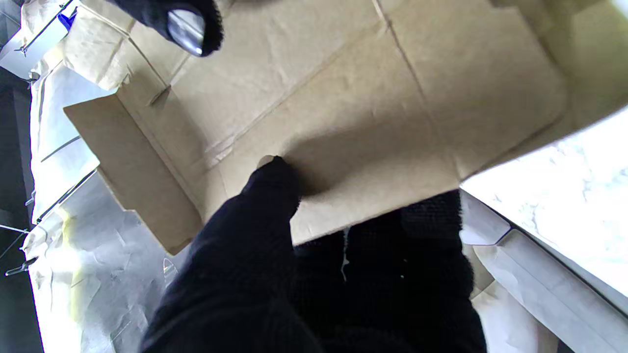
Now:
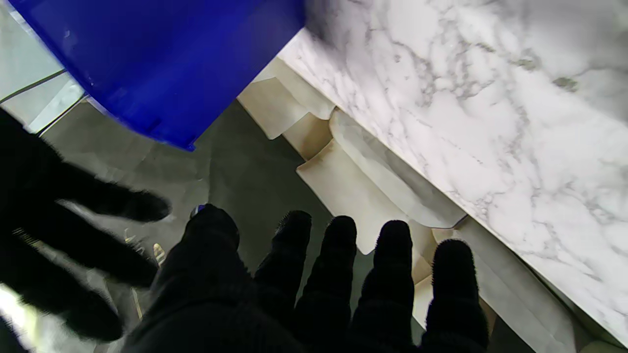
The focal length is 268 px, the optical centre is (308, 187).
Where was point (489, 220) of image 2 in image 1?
[538, 226]
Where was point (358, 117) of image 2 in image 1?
hidden
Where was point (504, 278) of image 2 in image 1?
[562, 297]
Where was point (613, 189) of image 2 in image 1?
out of view
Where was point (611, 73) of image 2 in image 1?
out of view
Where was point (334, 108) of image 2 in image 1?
hidden
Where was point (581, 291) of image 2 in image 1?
out of view
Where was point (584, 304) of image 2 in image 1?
out of view
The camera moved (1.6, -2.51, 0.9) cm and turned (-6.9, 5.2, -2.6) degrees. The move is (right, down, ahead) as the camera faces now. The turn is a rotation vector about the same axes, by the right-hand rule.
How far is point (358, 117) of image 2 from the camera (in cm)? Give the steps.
In image 1: hidden, so can't triangulate
Estimated depth ≈ 48.9 cm
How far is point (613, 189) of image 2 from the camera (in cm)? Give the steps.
In image 1: out of view, so can't triangulate
Estimated depth ≈ 18.5 cm
